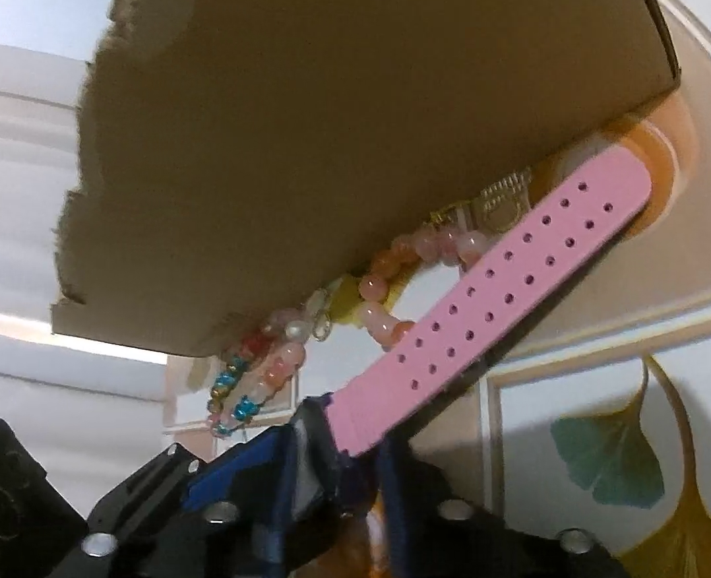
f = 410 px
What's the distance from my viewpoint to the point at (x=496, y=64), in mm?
about 78 mm
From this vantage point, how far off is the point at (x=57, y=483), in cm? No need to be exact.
about 90 cm
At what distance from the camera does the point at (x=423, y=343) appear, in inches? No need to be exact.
about 4 in
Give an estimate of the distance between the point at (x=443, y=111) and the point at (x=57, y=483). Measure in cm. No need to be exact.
about 139 cm
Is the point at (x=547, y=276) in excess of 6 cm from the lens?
yes
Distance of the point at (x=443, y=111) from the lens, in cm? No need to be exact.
about 9 cm
